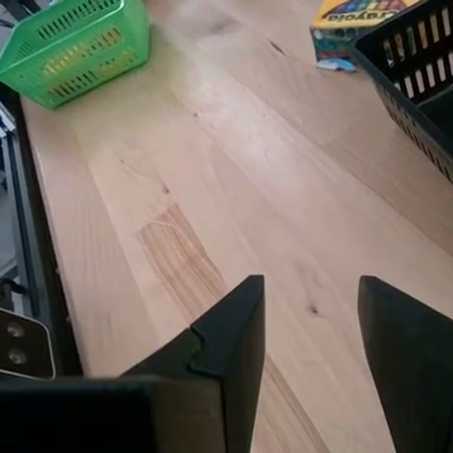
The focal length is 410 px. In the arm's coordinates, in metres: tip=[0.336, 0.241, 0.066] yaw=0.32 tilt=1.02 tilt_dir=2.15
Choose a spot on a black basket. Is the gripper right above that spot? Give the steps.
Black basket: at (410, 50)
Spot straight below the gripper: (380, 372)
Offset right in the picture ≈ 0.046 m
Offset up in the picture ≈ 0.158 m
Picture right, in the arm's axes = (cos(yaw), sin(yaw)) = (cos(0.32), sin(0.32)) = (0.949, 0.315)
Picture up, in the arm's axes = (-sin(yaw), cos(yaw)) = (-0.315, 0.949)
Move = offset right × picture right + offset up × picture up = 0.046 × (0.949, 0.315) + 0.158 × (-0.315, 0.949) = (-0.006, 0.164) m
Goal = tip + move = (0.336, 0.241) + (-0.006, 0.164) = (0.330, 0.405) m
Distance to move = √((-0.006)² + 0.164²) = 0.164 m
Lined up (within 0.02 m)? 0.164 ≥ 0.02, so no
